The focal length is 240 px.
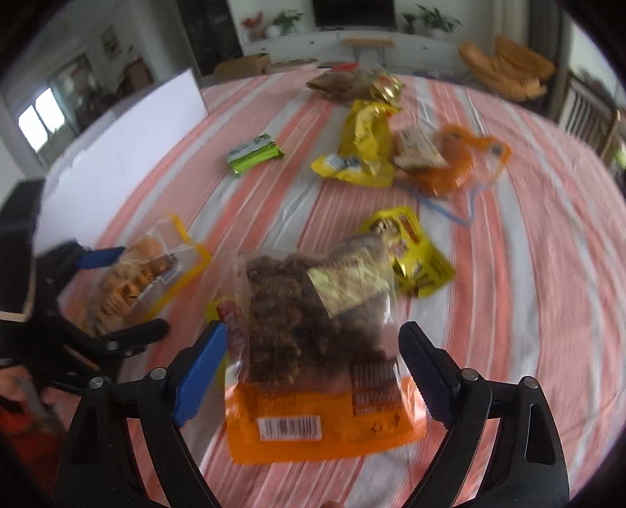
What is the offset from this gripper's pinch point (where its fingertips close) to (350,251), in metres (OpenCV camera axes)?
(0.021, -0.041, 0.002)

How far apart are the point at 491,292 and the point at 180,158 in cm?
38.3

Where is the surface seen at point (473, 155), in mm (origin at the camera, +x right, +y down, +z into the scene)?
(179, -114, 202)

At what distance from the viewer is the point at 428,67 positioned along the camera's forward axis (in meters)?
1.670

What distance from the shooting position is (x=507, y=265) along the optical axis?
5.59 inches

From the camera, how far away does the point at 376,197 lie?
190mm

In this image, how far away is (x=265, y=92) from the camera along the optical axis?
0.366 m

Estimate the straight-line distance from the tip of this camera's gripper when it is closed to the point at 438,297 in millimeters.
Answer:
84

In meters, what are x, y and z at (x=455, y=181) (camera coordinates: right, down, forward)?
(0.121, -0.065, 0.169)

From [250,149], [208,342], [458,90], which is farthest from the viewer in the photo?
[458,90]

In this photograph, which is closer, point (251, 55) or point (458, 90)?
point (458, 90)

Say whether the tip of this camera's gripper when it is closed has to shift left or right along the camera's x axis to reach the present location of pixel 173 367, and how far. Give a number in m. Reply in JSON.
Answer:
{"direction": "left", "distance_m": 0.052}

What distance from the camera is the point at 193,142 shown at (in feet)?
0.988

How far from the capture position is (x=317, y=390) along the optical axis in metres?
0.106

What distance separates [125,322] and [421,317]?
21.1 centimetres

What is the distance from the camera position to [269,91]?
362 mm

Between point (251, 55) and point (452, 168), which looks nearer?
point (452, 168)

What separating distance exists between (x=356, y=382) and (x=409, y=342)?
33 mm

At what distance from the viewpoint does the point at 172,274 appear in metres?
0.170

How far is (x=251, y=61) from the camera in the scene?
2026 millimetres

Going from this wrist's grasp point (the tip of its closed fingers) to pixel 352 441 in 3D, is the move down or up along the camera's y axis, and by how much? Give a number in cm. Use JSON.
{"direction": "down", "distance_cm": 5.2}

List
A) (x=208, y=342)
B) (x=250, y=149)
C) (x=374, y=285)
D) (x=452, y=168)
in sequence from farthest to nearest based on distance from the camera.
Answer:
(x=250, y=149)
(x=452, y=168)
(x=374, y=285)
(x=208, y=342)

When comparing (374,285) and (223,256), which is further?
(223,256)

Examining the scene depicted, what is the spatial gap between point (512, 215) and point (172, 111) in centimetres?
46.0

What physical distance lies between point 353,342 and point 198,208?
0.632 feet

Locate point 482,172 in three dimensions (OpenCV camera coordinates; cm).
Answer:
(17.8, -9.1, 19.2)

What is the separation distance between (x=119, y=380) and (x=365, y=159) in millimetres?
287
